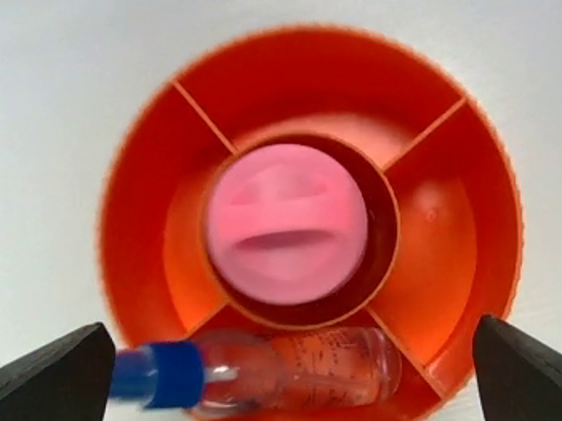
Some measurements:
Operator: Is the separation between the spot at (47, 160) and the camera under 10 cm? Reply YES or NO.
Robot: NO
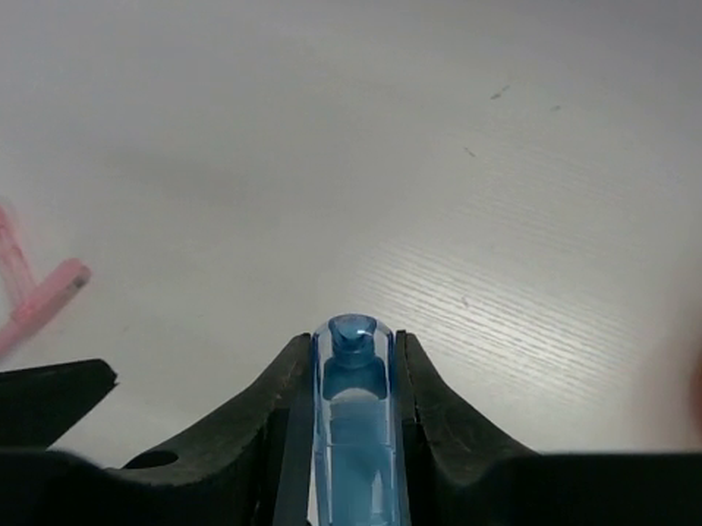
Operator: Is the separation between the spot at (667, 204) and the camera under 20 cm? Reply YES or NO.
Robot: NO
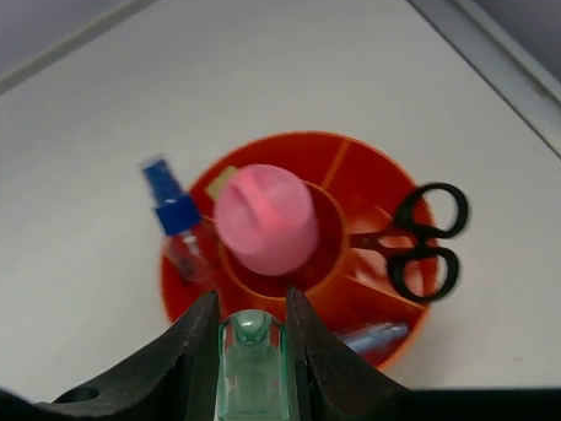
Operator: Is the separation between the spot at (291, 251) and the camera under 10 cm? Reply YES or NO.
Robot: NO
